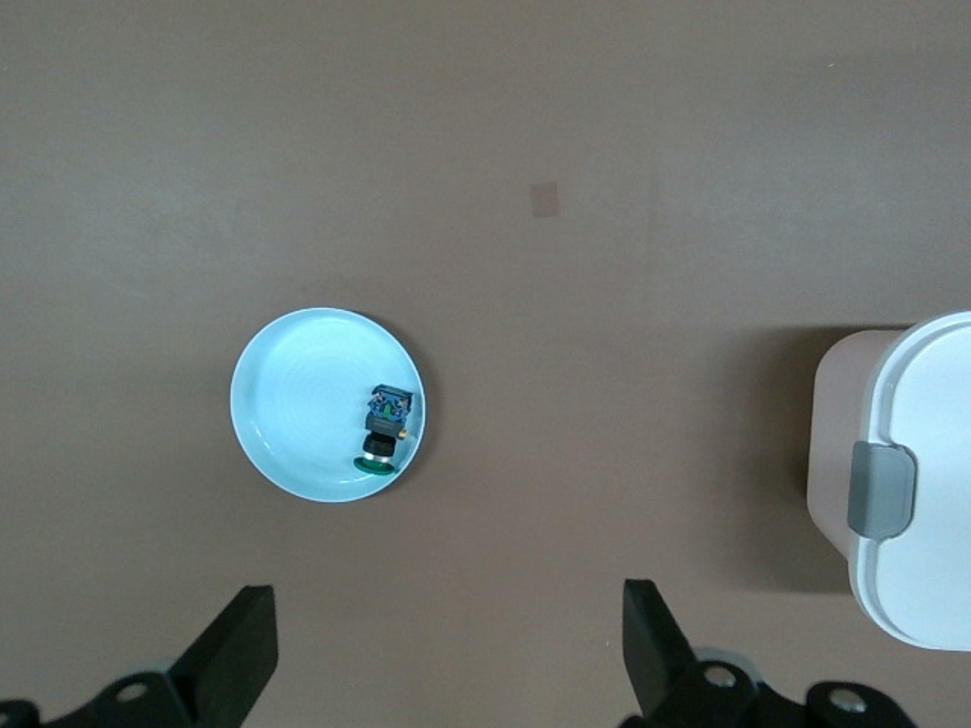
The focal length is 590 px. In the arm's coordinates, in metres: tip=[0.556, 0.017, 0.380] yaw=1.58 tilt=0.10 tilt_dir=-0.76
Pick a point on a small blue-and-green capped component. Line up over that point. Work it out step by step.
Small blue-and-green capped component: pixel (384, 425)
Going straight down, the gripper lands at: (507, 371)
Gap right in the picture ≈ -0.110 m
Gap up in the picture ≈ -0.043 m
Picture right, in the arm's axes = (cos(yaw), sin(yaw)) = (cos(1.58), sin(1.58)) = (-0.009, 1.000)
Picture up, in the arm's axes = (-sin(yaw), cos(yaw)) = (-1.000, -0.009)
Move = gap right × picture right + gap up × picture up = -0.110 × (-0.009, 1.000) + (-0.043) × (-1.000, -0.009) = (0.044, -0.110) m
Goal = tip + move = (0.556, 0.017) + (0.044, -0.110) = (0.600, -0.093) m
Length of the move = √(0.044² + (-0.110)²) = 0.118 m
Lined up to begin with (within 0.02 m)? 0.118 ≥ 0.02, so no
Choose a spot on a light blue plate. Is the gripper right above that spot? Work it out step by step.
Light blue plate: pixel (295, 410)
Going straight down, the gripper lands at: (507, 371)
Gap right in the picture ≈ -0.205 m
Gap up in the picture ≈ -0.036 m
Picture right, in the arm's axes = (cos(yaw), sin(yaw)) = (cos(1.58), sin(1.58)) = (-0.009, 1.000)
Picture up, in the arm's axes = (-sin(yaw), cos(yaw)) = (-1.000, -0.009)
Move = gap right × picture right + gap up × picture up = -0.205 × (-0.009, 1.000) + (-0.036) × (-1.000, -0.009) = (0.038, -0.205) m
Goal = tip + move = (0.556, 0.017) + (0.038, -0.205) = (0.594, -0.188) m
Length of the move = √(0.038² + (-0.205)²) = 0.208 m
Lined up (within 0.02 m)? 0.208 ≥ 0.02, so no
